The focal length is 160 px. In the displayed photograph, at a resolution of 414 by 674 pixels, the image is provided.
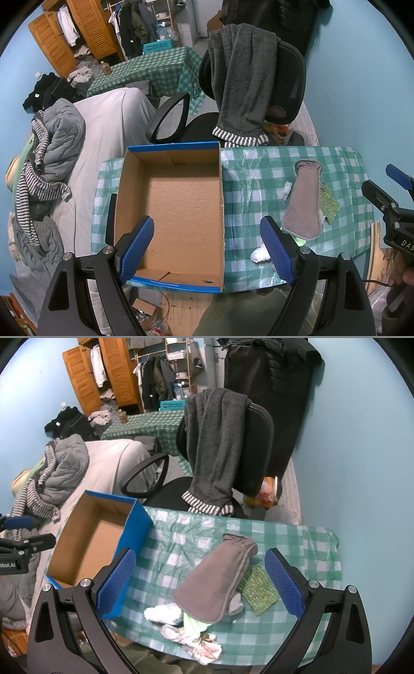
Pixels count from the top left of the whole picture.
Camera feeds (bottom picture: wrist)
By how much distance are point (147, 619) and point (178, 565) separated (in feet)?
0.53

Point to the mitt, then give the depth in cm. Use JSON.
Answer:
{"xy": [217, 581], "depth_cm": 28.6}

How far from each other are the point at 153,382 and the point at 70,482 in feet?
5.55

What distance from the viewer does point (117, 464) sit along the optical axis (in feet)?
3.44

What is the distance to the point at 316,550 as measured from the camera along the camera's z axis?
35.8cm

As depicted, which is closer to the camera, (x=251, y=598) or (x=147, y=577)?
(x=251, y=598)

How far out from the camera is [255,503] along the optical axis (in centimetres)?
92.9

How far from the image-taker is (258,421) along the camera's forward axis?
469mm

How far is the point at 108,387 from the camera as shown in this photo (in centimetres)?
179.3

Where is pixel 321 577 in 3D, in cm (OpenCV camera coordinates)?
(33.2, 19.6, 31.2)

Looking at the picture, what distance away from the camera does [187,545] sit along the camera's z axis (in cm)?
41.4

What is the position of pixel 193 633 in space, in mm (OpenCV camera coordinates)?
(-15, 267, 254)

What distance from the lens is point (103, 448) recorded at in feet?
3.96

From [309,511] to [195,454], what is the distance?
0.61 meters

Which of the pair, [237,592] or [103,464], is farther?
[103,464]

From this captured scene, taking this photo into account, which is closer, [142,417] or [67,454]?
[67,454]

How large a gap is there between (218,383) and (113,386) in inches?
69.27

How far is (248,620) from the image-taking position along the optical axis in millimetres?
290

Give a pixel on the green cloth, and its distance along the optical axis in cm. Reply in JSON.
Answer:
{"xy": [258, 591], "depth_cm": 31.6}
